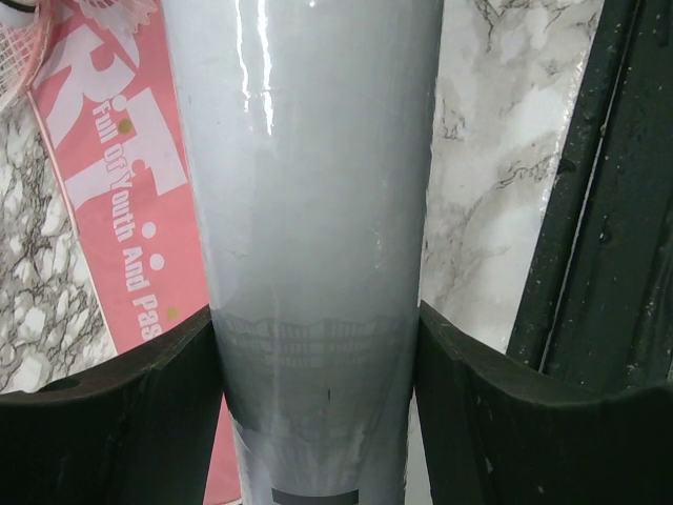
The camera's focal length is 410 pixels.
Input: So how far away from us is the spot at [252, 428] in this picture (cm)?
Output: 11.3 centimetres
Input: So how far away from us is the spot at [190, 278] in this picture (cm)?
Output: 29.1 centimetres
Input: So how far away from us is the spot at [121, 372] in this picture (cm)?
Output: 8.2 centimetres
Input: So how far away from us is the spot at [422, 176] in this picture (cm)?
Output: 9.6 centimetres
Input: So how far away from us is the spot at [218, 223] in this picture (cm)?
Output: 9.2 centimetres
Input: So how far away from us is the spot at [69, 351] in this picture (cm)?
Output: 33.2 centimetres
